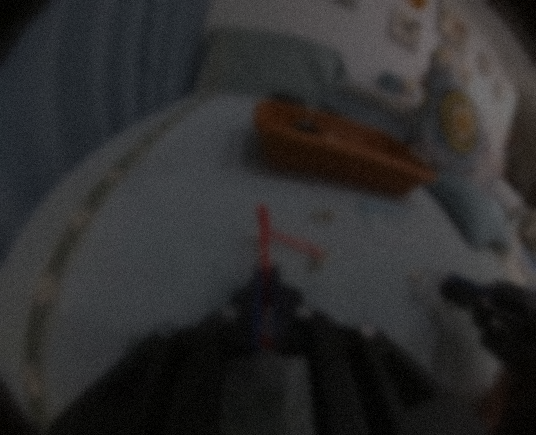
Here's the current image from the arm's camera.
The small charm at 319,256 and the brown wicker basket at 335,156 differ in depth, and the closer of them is the small charm.
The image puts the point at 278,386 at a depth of 0.088 meters.
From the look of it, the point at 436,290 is 0.150 meters from the camera.
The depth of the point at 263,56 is 0.875 meters.
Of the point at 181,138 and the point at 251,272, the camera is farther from the point at 181,138.
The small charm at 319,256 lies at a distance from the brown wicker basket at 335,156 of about 0.129 meters.
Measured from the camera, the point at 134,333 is 0.091 meters away.
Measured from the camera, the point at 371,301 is 0.136 meters away.
